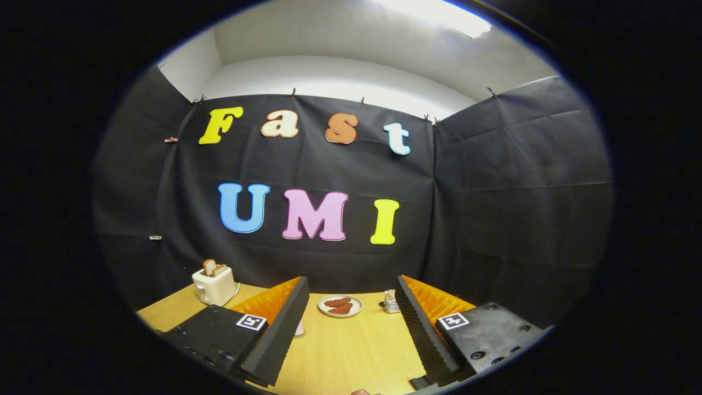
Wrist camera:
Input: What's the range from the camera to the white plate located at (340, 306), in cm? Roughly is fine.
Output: 68 cm
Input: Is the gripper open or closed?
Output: It's open.
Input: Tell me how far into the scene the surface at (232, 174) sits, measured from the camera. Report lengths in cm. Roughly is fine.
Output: 83 cm
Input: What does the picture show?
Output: A two-fingered gripper is held over a light wooden table with a toaster and a plate of reddish-brown food, in front of black cloth with colourful letters spelling "Fast UMI".
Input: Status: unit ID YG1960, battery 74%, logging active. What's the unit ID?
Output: YG1960
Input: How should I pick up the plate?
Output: Grip it gently by the rim and keep it level so the food on it doesn't slide off.
